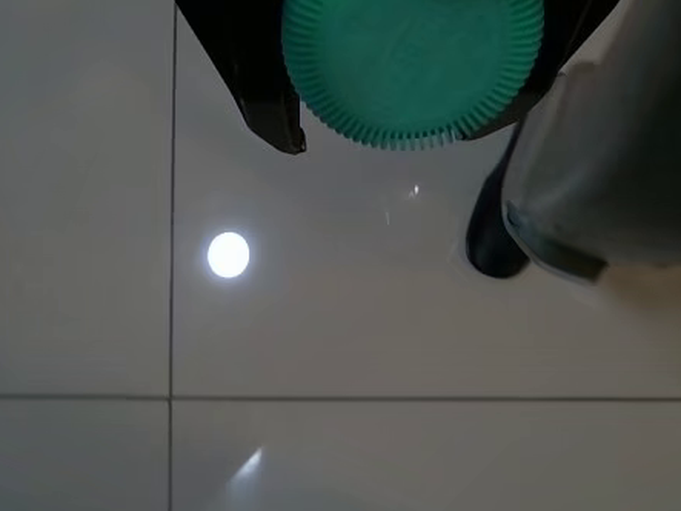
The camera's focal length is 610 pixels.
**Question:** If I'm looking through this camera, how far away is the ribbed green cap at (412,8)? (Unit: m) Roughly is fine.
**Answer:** 0.07 m.

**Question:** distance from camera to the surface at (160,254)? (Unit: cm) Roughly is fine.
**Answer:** 58 cm.

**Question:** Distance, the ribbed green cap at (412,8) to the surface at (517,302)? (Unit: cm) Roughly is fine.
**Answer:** 52 cm.

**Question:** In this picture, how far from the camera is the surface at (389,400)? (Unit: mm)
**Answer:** 562 mm.

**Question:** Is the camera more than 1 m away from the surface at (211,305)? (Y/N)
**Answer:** N.

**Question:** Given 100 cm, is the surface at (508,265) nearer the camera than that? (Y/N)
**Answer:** Y.

